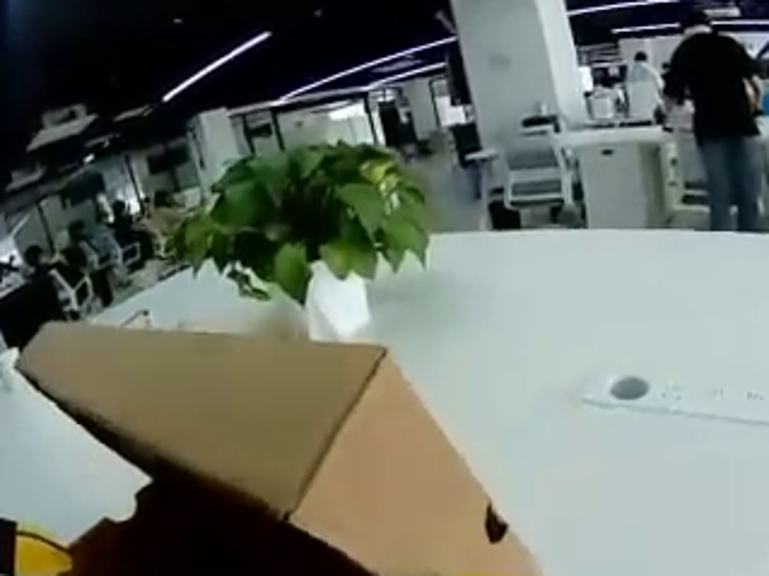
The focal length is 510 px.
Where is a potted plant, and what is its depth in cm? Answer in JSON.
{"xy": [304, 222], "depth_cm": 63.3}
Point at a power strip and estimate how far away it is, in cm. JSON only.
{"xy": [625, 391], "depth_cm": 47.0}
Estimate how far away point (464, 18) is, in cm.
466.4
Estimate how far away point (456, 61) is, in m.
5.140
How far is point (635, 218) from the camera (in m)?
2.801
